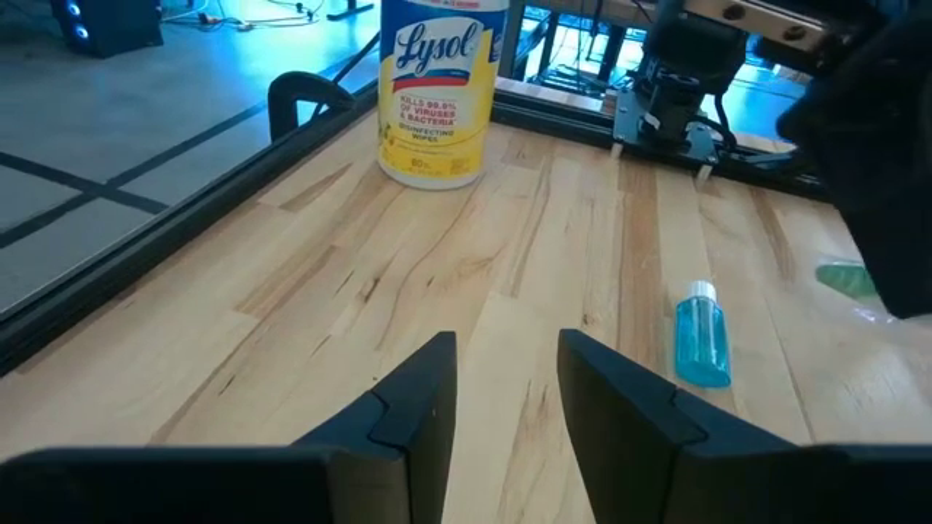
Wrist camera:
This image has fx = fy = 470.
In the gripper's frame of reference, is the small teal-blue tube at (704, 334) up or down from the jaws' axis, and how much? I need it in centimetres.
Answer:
9.8 centimetres down
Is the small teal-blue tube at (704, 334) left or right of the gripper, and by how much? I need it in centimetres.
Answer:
15.0 centimetres right
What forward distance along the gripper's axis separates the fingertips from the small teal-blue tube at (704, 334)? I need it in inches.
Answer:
about 7.5 inches
